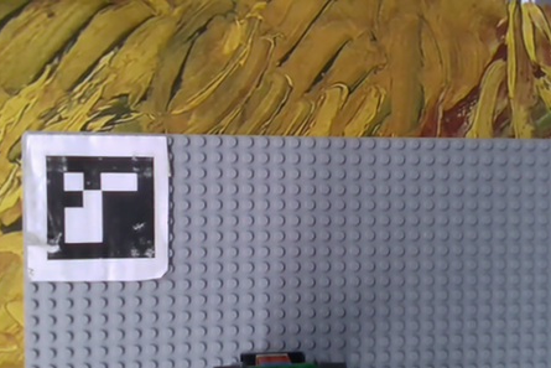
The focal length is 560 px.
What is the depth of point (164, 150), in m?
0.275
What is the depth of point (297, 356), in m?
0.284
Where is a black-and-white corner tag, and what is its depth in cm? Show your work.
Pixel: (94, 174)
Edge pixels: (95, 134), (95, 280)
Size in the image = 280 − 134 = 146 px
Real size ≈ 7.1 cm
Distance from the camera = focal length × real size / size in the image = 560 × 7.1 / 146 = 27.2 cm
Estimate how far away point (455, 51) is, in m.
0.297
